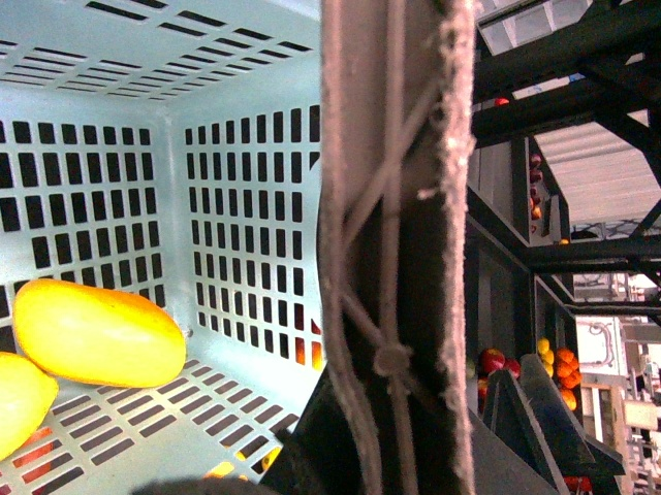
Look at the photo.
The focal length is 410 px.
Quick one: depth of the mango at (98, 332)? 257 mm
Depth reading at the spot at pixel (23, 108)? 247 mm
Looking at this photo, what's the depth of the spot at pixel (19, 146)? 252 mm
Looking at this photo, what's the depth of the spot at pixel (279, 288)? 299 mm
